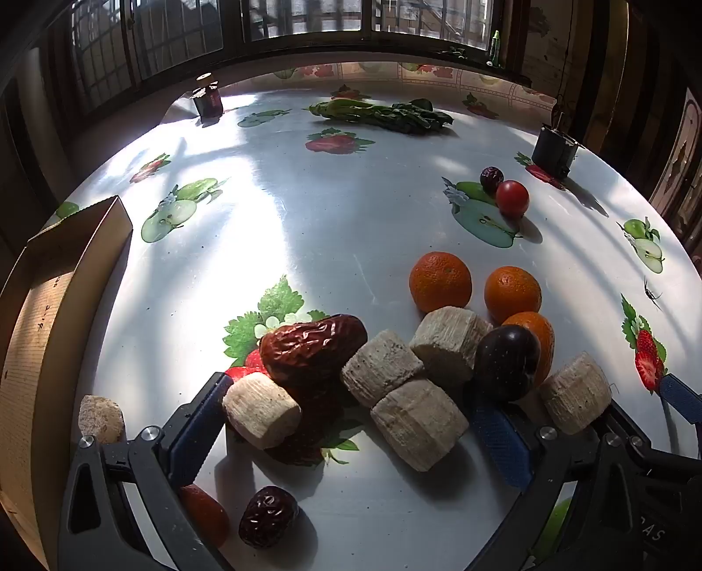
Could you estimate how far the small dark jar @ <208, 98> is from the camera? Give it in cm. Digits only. 38.1
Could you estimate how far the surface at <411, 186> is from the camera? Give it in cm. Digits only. 20.3
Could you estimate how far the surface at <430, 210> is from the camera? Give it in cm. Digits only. 18.4
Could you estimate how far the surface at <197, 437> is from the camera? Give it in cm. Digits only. 7.1
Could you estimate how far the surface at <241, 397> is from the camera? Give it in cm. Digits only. 8.7
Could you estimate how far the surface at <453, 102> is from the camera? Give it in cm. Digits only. 40.5
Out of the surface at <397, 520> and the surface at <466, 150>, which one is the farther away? surface at <466, 150>
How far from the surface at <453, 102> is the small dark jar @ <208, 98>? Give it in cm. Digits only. 49.4
